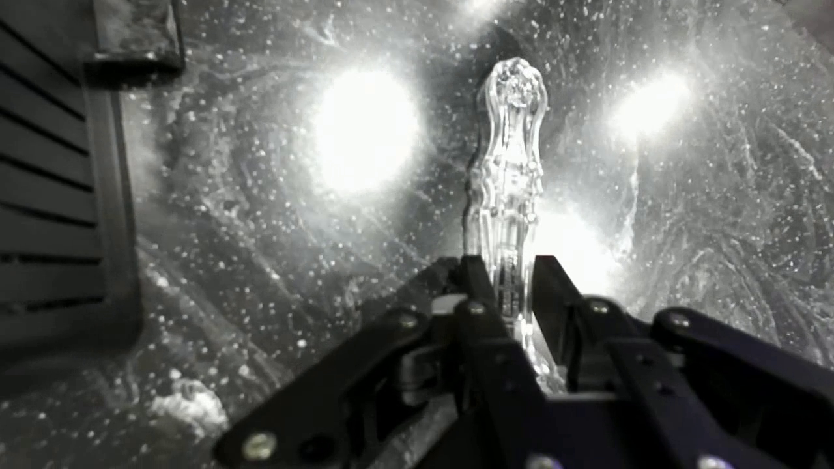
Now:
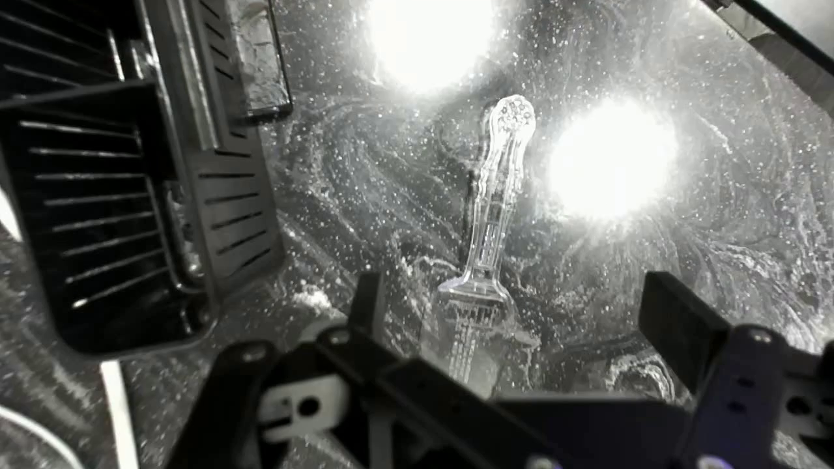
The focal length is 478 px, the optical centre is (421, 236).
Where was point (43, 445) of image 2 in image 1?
out of view
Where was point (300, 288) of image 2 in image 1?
[167, 386]
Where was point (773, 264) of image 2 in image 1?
out of view
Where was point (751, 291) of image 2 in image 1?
out of view
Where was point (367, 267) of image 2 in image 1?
[300, 344]
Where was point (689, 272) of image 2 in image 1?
[792, 349]
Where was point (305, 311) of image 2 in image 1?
[175, 432]
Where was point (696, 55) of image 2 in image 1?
[762, 49]
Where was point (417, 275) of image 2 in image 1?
hidden
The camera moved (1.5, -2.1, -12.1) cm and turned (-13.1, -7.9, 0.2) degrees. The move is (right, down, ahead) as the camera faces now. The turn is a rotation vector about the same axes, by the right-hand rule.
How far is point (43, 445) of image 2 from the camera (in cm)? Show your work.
Match in image 1: out of view, so can't triangulate
Depth ≈ 29.8 cm
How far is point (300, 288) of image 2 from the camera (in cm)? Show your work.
Match in image 1: (167, 386)
Lens distortion: small
Without the rotation = (167, 386) rotated by (13.1, 7.9, -0.2) degrees = (255, 267)
Shift in x = 255 - 300 = -45 px
Pixels from centre = 255 - 421 = -166 px
Depth = (focal length * move right - pixels from centre * move ahead) / shift = (478 * 1.5 - (-166) * (-12.1)) / (-45) = (717 - 2008.6) / (-45) = -1291.6 / (-45) = 28.7 cm
